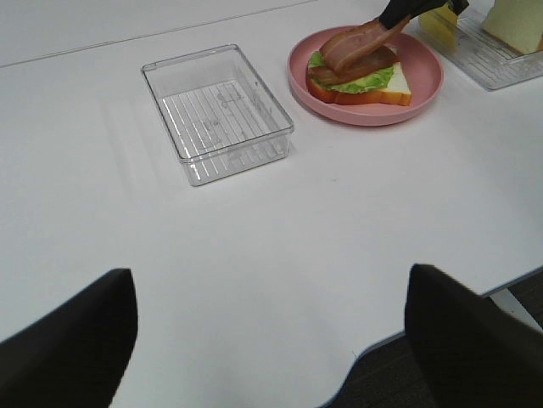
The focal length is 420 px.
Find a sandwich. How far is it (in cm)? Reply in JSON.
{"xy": [374, 80], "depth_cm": 55.6}
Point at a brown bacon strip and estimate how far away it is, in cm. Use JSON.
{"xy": [359, 42], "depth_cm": 53.8}
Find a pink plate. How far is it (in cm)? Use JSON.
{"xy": [422, 70], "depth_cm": 58.8}
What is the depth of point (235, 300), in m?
0.382
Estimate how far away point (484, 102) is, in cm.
56.9
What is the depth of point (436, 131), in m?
0.531
